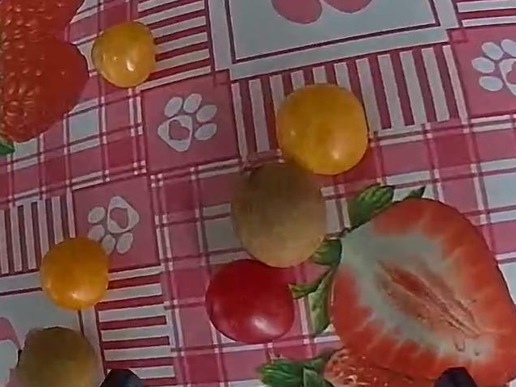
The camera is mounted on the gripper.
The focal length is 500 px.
Were the wrist camera rolled upside down about its lens axis, would the round brown fruit seen at <278, 206> show up to the left or right of the yellow tomato seen at <121, 49>?
left

If the arm on the image's left takes whichever of the two is further left, which does it take, the round brown fruit seen at <278, 206> or the yellow tomato seen at <121, 49>?
the yellow tomato

